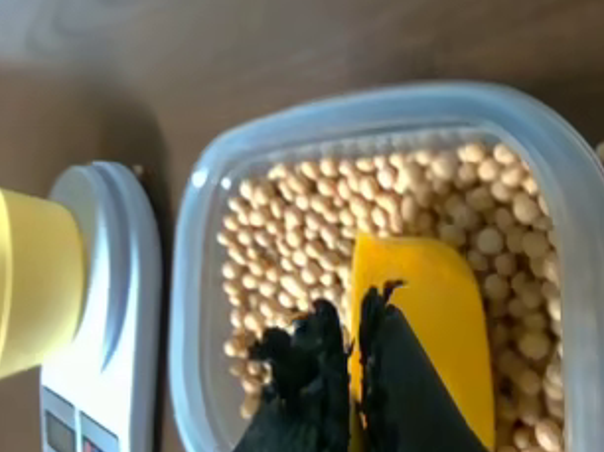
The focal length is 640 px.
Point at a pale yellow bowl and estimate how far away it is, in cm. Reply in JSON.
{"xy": [26, 253], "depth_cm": 35.9}
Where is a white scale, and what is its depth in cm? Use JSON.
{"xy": [99, 374], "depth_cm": 39.0}
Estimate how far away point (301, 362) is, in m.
0.082
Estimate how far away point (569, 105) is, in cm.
20.3
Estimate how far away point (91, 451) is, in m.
0.400
